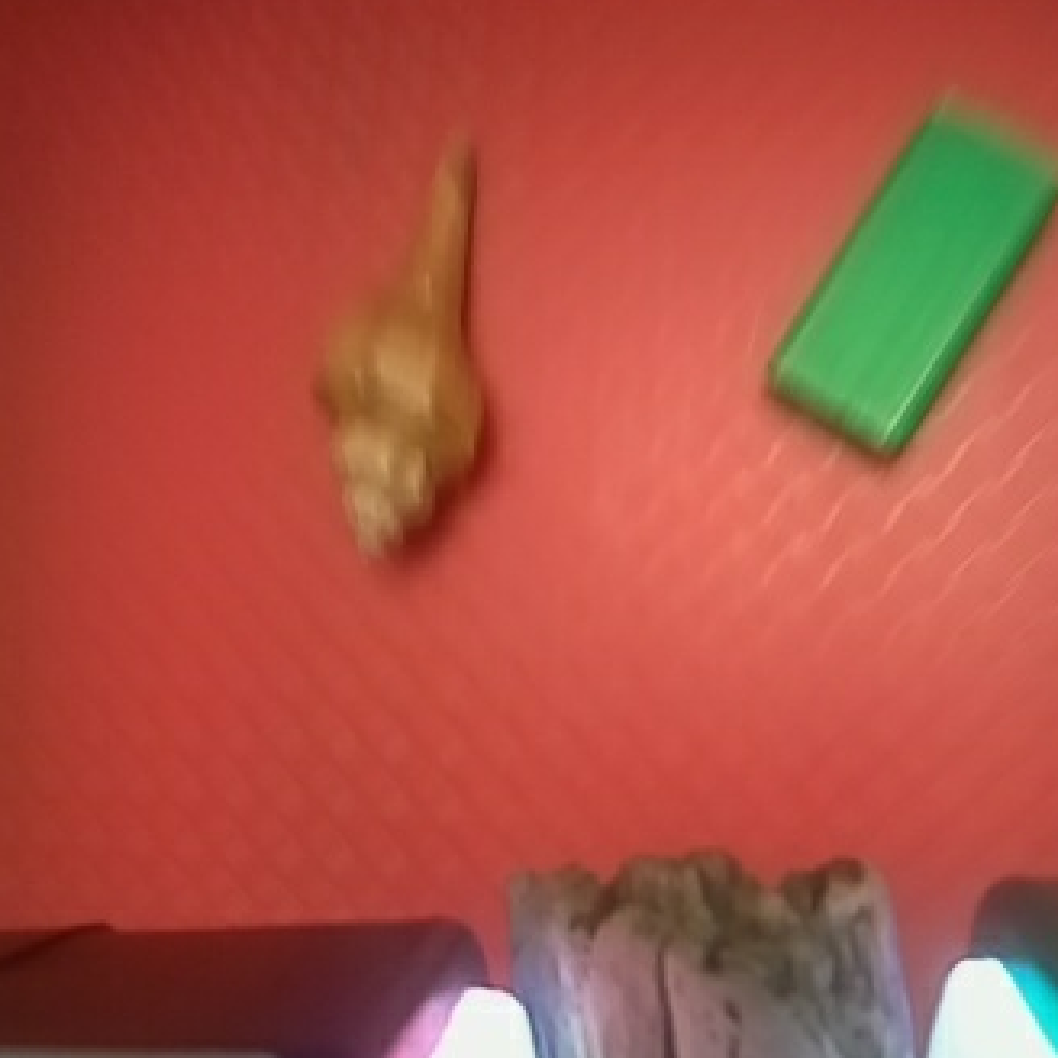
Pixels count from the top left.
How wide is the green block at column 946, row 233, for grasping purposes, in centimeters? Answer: A grasp on the green block at column 946, row 233 requires a jaw opening of about 2.8 centimeters.
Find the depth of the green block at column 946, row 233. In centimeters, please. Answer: The z-distance from the camera to the green block at column 946, row 233 is 19.5 centimeters.
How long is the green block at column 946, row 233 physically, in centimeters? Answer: The longest measurement of the green block at column 946, row 233 is around 6.4 centimeters.
